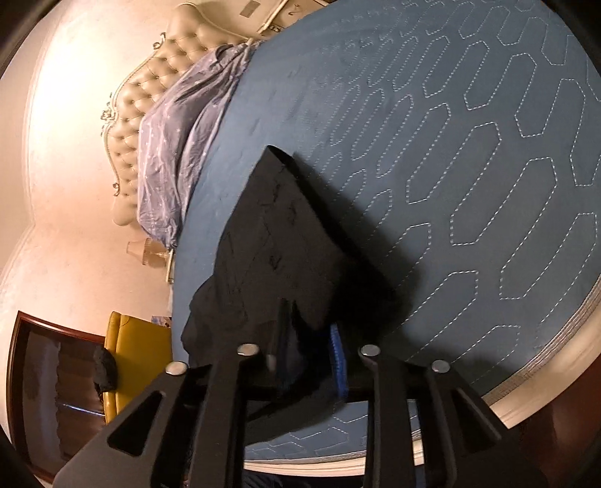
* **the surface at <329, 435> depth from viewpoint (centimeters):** 12.5
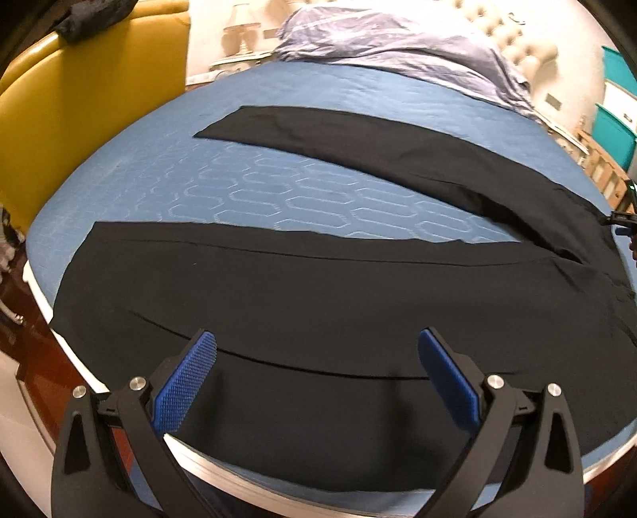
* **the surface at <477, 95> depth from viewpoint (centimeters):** 75.3
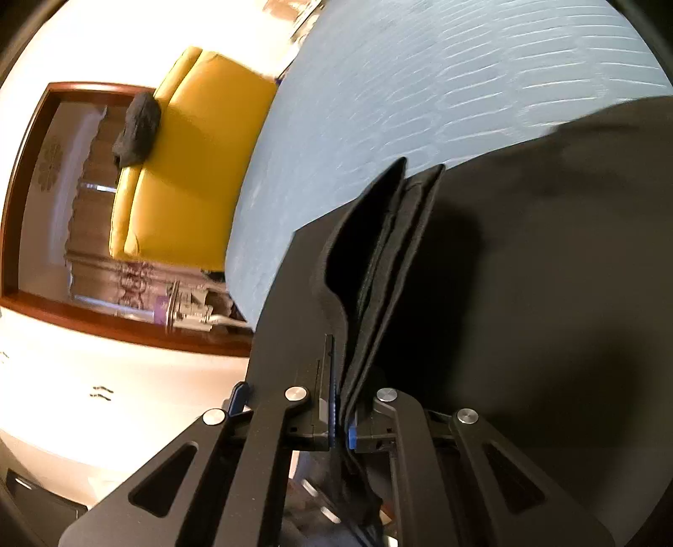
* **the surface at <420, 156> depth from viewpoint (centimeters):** 16.5
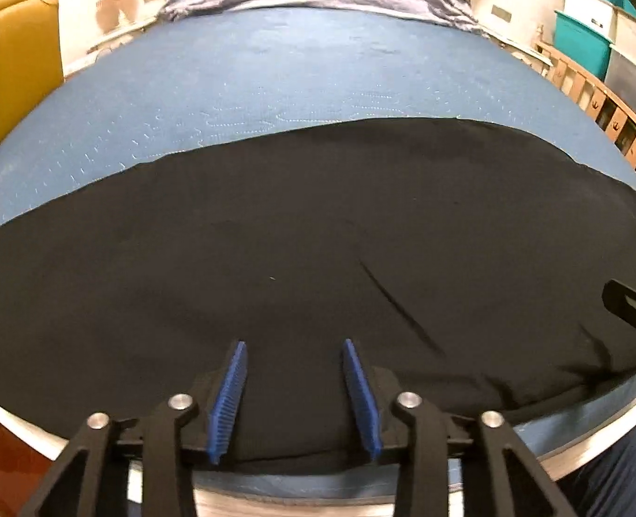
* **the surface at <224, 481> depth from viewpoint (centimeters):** 10.4
